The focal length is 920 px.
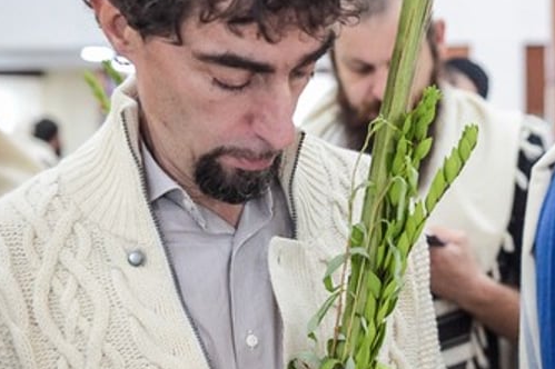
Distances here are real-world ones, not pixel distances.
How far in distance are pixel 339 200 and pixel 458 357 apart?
811 mm

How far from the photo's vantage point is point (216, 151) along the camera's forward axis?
102 centimetres

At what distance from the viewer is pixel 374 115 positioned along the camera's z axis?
188cm

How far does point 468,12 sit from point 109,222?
6.79 meters

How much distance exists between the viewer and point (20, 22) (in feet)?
25.5

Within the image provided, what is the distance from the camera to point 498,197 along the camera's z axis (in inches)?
76.2

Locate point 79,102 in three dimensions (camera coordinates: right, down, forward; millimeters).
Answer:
(-2528, -1056, 12249)

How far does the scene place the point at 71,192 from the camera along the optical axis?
107 centimetres

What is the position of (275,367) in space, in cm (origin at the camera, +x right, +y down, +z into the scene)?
(0, 21, 108)

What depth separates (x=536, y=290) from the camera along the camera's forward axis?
134 centimetres

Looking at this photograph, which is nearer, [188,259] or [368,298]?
[368,298]

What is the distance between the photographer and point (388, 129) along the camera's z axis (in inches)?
32.6

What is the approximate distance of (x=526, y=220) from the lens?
141cm

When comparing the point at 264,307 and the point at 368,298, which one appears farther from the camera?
the point at 264,307

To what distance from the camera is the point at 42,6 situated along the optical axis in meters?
7.74

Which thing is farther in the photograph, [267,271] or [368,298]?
[267,271]

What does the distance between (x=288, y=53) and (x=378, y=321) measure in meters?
0.31

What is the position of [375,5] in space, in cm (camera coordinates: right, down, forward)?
(20, -36, 183)

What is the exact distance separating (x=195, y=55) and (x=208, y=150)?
0.11 meters

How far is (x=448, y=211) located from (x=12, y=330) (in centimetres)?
115

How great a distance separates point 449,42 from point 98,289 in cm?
675
